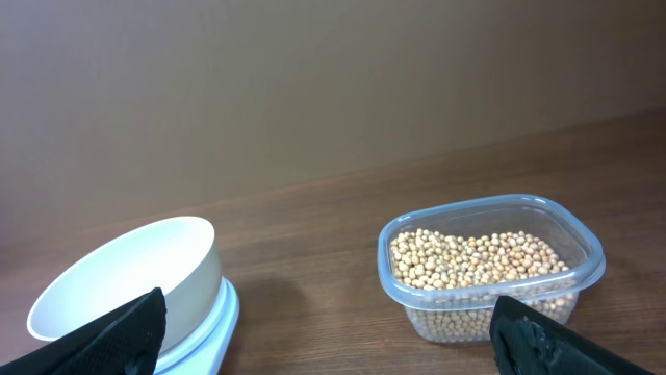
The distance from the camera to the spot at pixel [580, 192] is 41.1 centimetres.
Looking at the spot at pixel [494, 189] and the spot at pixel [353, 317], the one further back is the spot at pixel [494, 189].
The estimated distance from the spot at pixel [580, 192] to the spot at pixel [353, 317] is 32.1 centimetres.
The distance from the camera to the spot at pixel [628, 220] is 35.1 centimetres.
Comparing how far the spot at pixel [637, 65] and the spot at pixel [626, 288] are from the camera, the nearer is the spot at pixel [626, 288].
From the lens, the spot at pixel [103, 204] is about 69.8 centimetres away.
